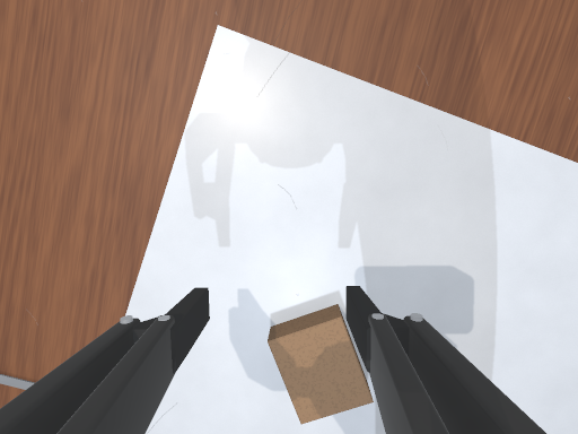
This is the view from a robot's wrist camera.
Input: I want to know how far the box at pixel (318, 364) is from the camera.
Output: 21.1cm
Input: how about the spot at (397, 215), is it farther than 30cm from the camera
Write 1 for yes and 0 for no.
Output: 0
Input: please estimate depth for the spot at (16, 106)
Output: 22.1cm
Input: please estimate depth for the spot at (469, 115)
Output: 20.7cm
Input: The spot at (248, 237) to the box at pixel (318, 364), how far?
Output: 9.8cm
